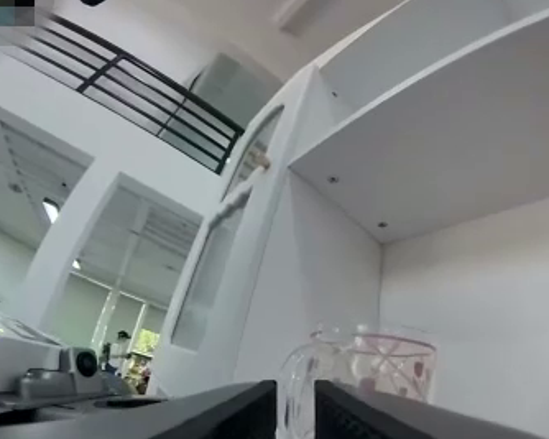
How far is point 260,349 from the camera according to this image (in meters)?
0.228

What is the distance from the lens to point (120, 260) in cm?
394.6

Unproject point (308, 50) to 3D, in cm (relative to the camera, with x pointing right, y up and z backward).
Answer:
(48.7, 273.6, -367.4)

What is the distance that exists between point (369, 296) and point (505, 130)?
11.64 inches

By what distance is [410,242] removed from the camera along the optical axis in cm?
39.2

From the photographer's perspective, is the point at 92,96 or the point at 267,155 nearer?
the point at 267,155

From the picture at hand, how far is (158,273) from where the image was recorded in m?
4.171

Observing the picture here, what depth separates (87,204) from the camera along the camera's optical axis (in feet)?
5.186

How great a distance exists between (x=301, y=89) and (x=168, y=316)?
0.509 metres

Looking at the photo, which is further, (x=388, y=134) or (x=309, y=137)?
(x=309, y=137)

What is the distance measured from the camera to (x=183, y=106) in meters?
2.580

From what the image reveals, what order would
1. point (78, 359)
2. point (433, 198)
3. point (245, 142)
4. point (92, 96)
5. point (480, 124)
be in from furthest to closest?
point (92, 96)
point (245, 142)
point (433, 198)
point (480, 124)
point (78, 359)

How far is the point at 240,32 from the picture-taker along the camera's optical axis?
10.790 feet

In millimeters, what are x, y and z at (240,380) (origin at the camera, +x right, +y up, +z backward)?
(-34, -150, -202)

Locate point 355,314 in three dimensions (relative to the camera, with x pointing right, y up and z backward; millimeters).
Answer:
(119, -138, -332)

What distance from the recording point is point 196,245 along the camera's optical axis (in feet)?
1.685

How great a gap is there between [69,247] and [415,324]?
76.09 inches

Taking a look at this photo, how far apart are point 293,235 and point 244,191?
0.140 meters

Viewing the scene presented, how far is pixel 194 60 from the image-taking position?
2.973 metres

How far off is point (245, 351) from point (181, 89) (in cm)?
303.4

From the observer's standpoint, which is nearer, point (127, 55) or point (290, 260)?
point (290, 260)

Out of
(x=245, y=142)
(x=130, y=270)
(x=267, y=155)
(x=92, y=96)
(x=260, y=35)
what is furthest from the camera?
(x=130, y=270)

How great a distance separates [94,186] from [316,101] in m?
1.826
